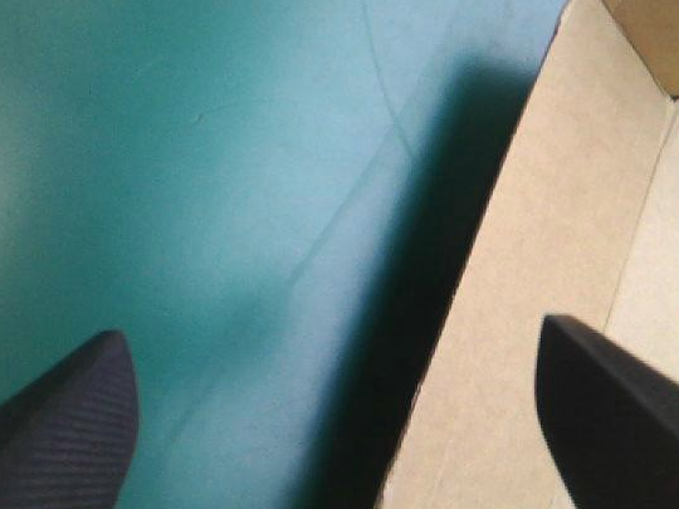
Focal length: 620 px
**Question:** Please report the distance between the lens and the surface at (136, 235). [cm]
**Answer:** 20.9

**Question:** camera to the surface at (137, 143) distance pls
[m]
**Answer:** 0.208

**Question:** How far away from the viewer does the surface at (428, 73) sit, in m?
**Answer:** 0.241

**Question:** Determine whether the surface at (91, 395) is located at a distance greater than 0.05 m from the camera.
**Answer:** Yes

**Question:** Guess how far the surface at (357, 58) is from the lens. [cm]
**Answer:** 23.2

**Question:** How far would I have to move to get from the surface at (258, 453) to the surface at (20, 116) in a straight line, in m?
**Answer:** 0.138

